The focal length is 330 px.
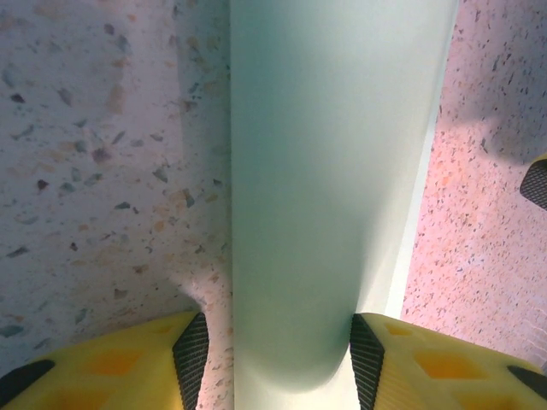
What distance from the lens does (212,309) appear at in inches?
3.71

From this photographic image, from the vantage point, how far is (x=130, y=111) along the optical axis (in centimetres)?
6.7

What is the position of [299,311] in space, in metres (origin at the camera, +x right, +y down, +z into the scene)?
(0.008, 0.031, 0.097)

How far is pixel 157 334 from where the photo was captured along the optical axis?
2.90 inches

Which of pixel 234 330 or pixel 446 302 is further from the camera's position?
pixel 446 302

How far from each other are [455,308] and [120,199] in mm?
189

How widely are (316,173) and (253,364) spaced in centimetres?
6.3

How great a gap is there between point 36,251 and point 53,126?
0.083 ft

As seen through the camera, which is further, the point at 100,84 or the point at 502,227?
the point at 502,227

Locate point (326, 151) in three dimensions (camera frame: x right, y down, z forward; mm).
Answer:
(13, -13, 83)

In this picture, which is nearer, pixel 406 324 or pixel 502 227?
pixel 406 324

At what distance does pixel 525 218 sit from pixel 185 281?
21.1cm

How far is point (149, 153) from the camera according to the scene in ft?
0.23

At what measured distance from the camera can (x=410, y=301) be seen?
155mm

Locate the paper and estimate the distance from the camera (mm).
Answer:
[333, 154], 85 mm

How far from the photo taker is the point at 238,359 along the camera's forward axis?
0.339 ft

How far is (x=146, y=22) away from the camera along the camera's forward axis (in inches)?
2.48

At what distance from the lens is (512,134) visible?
15.6 cm
